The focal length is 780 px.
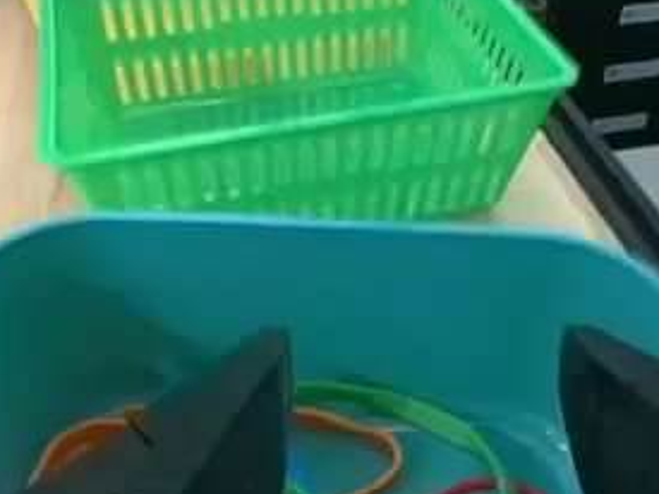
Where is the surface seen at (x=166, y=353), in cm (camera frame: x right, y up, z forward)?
(-4.0, -2.6, 19.3)

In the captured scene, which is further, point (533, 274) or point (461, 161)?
point (461, 161)

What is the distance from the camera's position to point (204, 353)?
0.19 m

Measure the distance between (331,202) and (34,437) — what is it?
103 mm

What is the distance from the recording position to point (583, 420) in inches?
3.85

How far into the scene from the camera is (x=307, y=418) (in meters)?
0.20

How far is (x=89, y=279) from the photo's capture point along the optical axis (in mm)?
178

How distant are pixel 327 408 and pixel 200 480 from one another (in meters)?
0.14

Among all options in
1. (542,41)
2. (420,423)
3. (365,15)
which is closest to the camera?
(420,423)

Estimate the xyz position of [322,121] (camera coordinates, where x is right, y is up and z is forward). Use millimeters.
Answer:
(-2, 33, 205)

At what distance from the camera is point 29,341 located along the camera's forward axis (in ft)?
0.58

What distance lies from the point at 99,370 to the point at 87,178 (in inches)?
1.89

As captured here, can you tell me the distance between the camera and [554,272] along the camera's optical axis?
6.71 inches

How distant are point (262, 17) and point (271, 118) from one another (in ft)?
0.12

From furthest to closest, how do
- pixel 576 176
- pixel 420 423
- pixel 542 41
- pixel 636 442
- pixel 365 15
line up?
pixel 365 15, pixel 576 176, pixel 542 41, pixel 420 423, pixel 636 442

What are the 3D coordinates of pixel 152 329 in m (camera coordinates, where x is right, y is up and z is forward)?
(-0.042, -0.020, 0.189)

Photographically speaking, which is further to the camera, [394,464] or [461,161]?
[461,161]

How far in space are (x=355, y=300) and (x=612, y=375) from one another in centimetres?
9.8

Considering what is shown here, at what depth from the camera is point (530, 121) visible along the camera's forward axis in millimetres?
227

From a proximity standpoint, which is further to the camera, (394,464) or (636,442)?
(394,464)

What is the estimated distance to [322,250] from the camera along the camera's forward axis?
0.17m

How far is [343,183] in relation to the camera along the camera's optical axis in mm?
229

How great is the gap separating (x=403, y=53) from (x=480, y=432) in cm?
17.3
